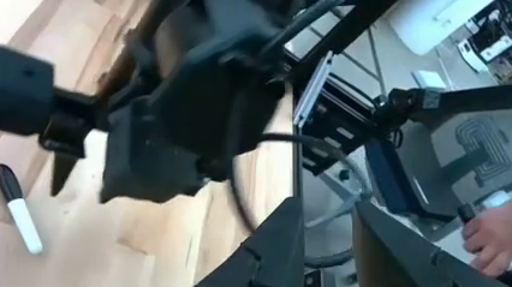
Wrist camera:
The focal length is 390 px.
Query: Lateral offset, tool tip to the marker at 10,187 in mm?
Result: 268 to the left
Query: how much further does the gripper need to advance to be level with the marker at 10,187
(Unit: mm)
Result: 215
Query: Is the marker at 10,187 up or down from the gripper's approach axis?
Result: down
